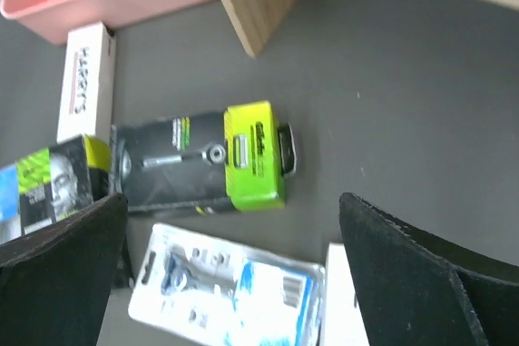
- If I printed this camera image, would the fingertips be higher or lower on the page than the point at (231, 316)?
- higher
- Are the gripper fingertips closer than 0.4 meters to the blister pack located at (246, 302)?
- yes
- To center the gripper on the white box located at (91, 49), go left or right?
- left
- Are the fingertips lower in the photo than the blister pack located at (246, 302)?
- no
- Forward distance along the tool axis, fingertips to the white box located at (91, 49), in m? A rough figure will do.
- 0.33 meters
